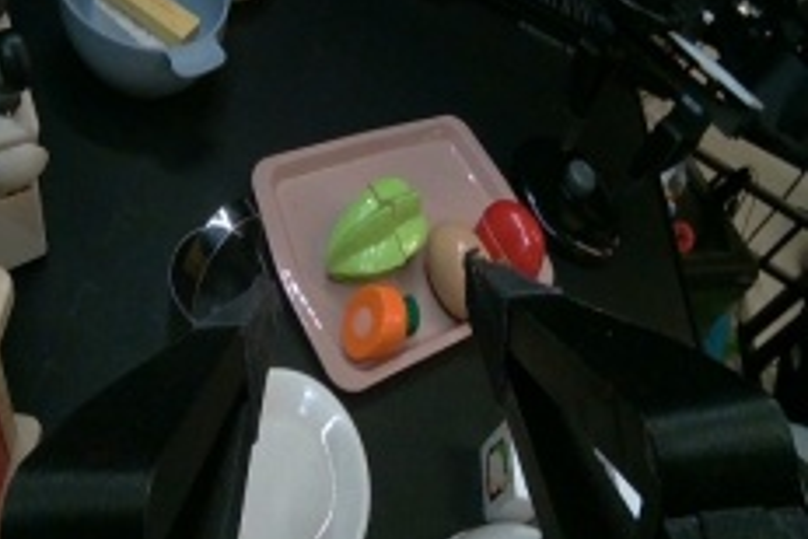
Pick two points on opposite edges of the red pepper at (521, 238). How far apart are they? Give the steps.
True span ≈ 5.4 cm
Opposite edges: (481, 218), (543, 249)
Span in pixels = sqrt((543 - 481)^2 + (249 - 218)^2) = 69 px
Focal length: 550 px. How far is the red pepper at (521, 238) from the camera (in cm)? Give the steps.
Depth = focal length * true span / span in pixels = 550 * 5.4 / 69 = 43.0 cm
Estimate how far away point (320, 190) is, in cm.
47.0
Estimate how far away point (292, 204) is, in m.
0.452
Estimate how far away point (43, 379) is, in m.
0.324
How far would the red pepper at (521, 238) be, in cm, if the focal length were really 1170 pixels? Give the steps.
Depth = focal length * true span / span in pixels = 1170 * 5.4 / 69 = 91.6 cm
